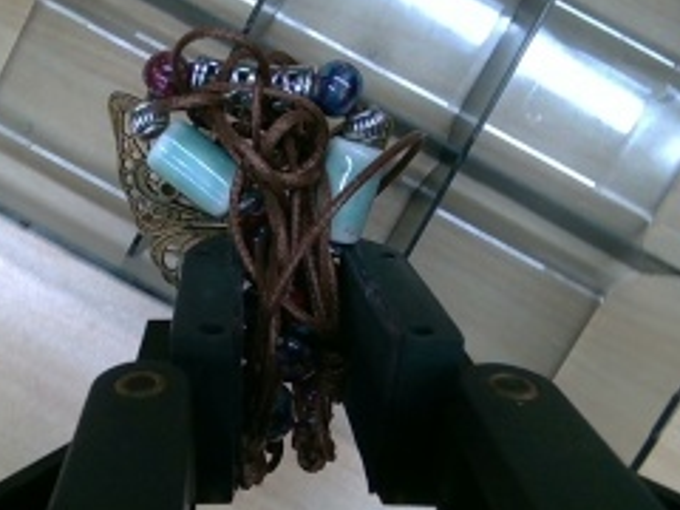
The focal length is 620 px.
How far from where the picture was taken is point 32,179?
16.4 centimetres

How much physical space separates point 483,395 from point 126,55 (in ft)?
0.450

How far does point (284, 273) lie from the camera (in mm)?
88

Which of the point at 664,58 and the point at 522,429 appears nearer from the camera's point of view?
the point at 522,429

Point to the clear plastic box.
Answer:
(491,83)

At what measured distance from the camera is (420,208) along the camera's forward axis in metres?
0.176

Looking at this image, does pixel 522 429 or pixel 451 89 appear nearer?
pixel 522 429

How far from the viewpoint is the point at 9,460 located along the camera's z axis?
6.71 inches

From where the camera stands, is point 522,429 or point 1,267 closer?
point 522,429

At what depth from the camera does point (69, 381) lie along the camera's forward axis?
0.560 ft

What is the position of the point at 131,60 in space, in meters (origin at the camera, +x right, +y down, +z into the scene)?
(-0.057, -0.054, 0.164)

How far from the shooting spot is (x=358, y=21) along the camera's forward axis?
0.170 meters

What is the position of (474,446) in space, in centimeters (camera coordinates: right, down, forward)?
(1.4, 2.1, 6.9)

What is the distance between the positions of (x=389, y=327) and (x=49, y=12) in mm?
141

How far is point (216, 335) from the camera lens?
7.3 cm

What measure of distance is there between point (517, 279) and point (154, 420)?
138mm

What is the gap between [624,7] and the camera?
0.178m

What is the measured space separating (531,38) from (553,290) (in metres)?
0.069
